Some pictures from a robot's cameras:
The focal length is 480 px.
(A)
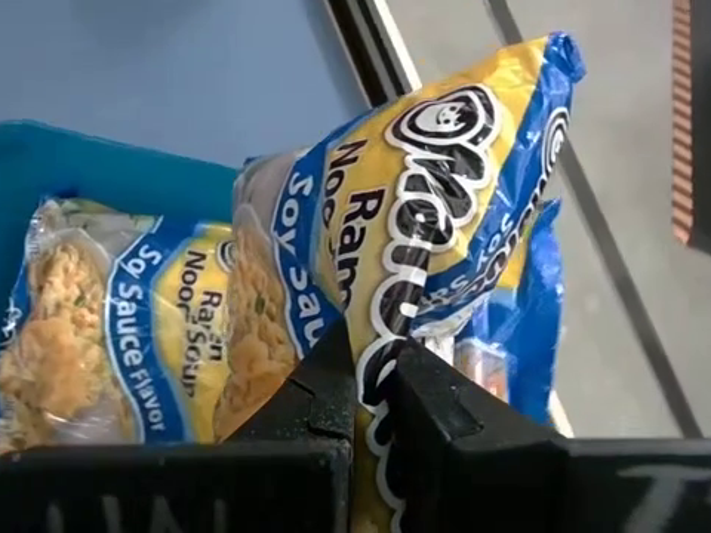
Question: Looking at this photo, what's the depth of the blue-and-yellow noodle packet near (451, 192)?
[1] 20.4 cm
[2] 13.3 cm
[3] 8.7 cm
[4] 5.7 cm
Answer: [3]

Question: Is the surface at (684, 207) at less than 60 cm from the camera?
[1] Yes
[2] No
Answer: [2]

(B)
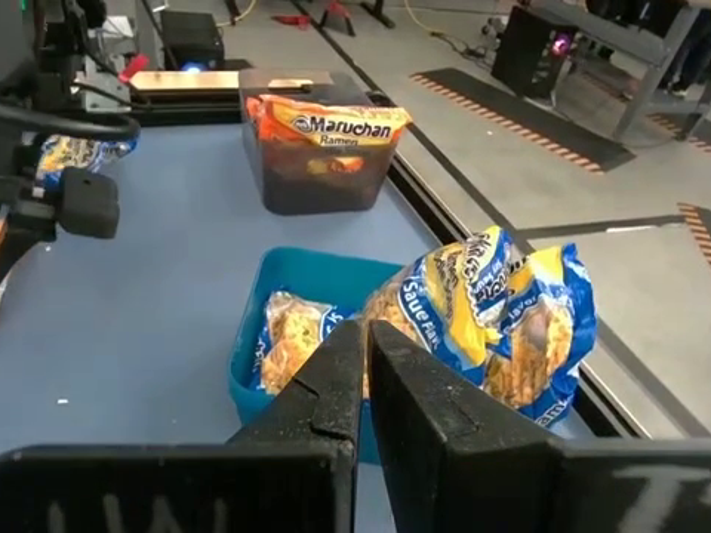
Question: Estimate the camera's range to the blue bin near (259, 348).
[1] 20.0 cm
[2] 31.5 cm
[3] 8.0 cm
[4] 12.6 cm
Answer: [2]

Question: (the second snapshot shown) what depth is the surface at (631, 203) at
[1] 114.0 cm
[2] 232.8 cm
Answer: [2]

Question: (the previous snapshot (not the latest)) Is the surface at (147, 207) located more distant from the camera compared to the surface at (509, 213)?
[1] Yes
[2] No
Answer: [1]

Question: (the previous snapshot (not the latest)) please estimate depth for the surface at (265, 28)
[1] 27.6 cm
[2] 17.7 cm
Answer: [1]

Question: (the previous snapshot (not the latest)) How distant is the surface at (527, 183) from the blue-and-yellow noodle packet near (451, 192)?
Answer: 1.9 cm

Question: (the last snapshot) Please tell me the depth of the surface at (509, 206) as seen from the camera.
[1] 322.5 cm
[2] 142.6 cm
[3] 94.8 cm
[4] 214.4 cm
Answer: [4]

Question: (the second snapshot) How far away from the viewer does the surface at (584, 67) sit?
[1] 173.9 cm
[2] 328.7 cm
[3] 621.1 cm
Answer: [2]

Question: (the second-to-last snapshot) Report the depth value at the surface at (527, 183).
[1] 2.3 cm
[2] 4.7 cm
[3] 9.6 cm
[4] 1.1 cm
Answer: [3]

